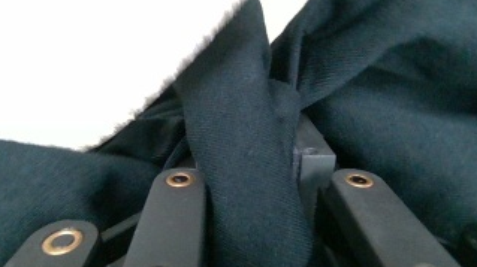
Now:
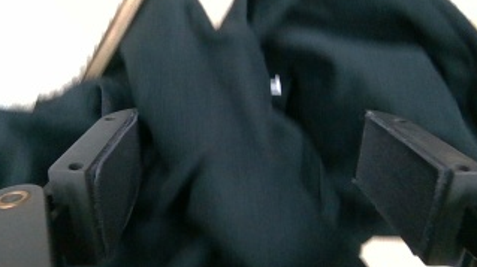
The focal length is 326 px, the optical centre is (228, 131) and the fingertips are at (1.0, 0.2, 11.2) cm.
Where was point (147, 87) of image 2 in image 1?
[213, 138]
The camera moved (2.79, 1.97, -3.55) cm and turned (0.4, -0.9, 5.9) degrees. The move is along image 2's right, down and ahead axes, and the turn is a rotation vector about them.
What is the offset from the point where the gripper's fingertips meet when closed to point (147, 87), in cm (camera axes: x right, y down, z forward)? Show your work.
Same point in image 1: (213, 138)
Lens distortion: small
With the camera's turn undone = (213, 138) rotated by (-0.4, 0.9, -5.9) degrees = (219, 142)
Shift in x = 219 - 147 = 72 px
Pixels from centre = 219 - 228 = -9 px
Depth = (focal length · move right - pixels from centre · move ahead) / shift = (326 · 2.79 - (-9) · (-3.55)) / 72 = (909.54 - 31.95) / 72 = 877.59 / 72 = 12.2 cm
Right of the camera = (x - centre x) · depth / focal length = (147 - 228) · 12.2 / 326 = -3.0 cm
Down from the camera = (y - centre y) · depth / focal length = (87 - 131) · 12.2 / 326 = -1.6 cm
Offset = (right, down, depth) - fingertips = (-3.0, -1.6, 12.2) - (1.0, 0.2, 11.2) = (-4.0, -1.8, 1.0) cm
If I closed now, would that point be between the fingertips? no
